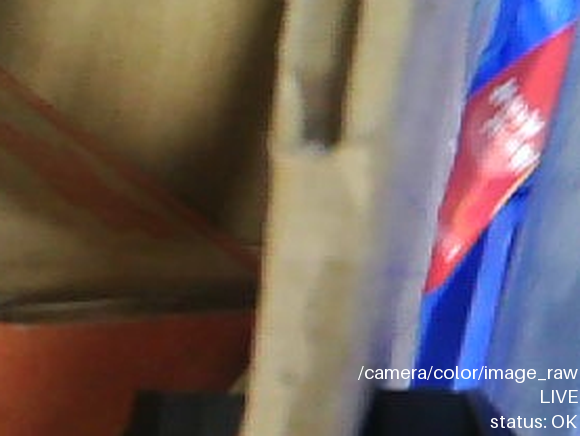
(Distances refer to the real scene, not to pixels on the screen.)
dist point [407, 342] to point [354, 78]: 0.057 metres
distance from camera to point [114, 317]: 0.153 metres
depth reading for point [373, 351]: 0.092 metres
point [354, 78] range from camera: 0.084 metres
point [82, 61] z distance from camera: 0.268 metres
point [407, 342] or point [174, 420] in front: point [174, 420]
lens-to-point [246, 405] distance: 0.093 metres
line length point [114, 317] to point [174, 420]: 0.061 metres
